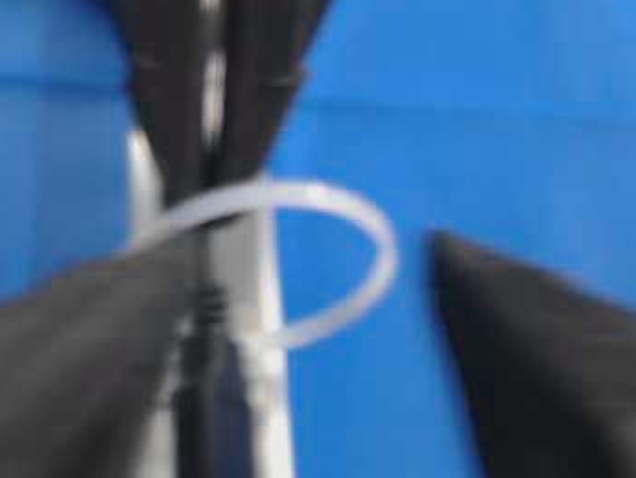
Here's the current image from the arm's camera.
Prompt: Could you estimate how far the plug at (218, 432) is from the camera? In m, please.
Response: 0.176 m

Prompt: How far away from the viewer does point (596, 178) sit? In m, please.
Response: 0.305 m

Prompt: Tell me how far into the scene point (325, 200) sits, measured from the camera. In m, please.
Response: 0.196 m

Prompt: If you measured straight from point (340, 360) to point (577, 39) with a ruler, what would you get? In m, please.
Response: 0.131 m

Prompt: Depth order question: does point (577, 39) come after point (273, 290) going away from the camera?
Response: yes

